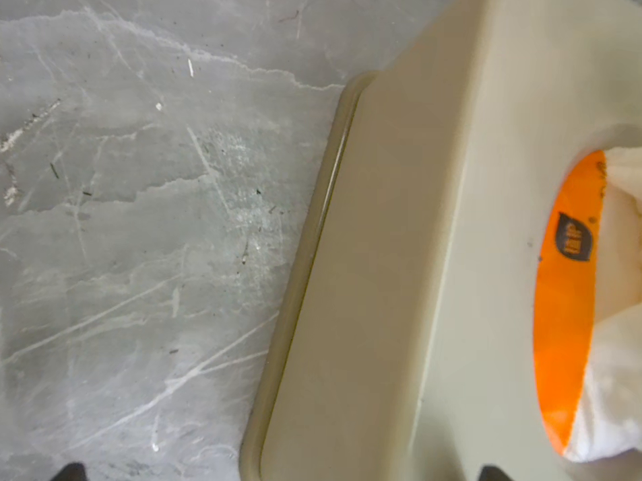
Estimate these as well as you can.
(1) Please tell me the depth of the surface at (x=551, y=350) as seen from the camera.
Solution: roughly 12.7 centimetres
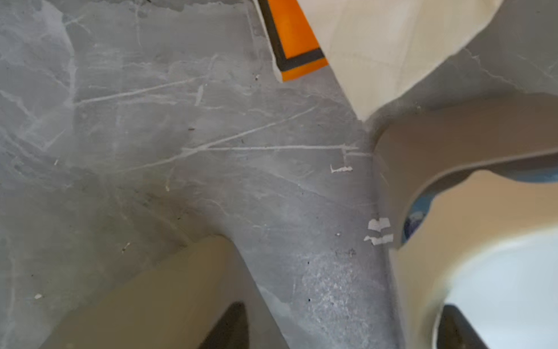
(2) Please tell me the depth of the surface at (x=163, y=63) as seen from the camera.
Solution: roughly 21.5 centimetres
